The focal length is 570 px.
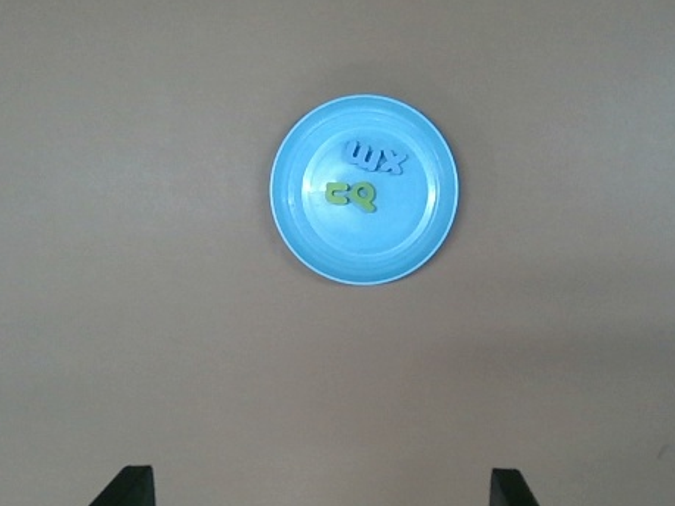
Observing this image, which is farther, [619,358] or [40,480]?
[40,480]

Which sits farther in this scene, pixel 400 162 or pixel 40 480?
pixel 40 480

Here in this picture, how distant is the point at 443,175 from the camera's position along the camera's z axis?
0.61 metres

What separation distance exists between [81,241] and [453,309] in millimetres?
428

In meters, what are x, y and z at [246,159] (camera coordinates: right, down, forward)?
(-0.100, -0.102, 0.639)

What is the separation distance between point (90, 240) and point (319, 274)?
0.864ft

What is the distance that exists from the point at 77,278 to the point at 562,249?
548 mm

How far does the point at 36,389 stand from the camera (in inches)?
26.43

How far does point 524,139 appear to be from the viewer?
61.7 centimetres

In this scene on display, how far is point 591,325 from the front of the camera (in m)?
0.62

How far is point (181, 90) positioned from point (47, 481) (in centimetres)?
48.8

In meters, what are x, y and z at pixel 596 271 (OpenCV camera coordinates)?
(0.287, 0.020, 0.620)

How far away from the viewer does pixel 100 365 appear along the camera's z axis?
0.66 meters

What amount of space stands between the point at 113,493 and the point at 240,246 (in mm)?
521

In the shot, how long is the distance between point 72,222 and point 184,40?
0.24m

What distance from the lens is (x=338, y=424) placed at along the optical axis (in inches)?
25.59

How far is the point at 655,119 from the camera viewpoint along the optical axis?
0.61 meters

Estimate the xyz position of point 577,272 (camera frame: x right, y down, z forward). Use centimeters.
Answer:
(26.6, 2.2, 62.1)

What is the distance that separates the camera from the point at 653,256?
24.20 inches

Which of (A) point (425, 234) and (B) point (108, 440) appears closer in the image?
(A) point (425, 234)

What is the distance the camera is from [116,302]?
2.159ft
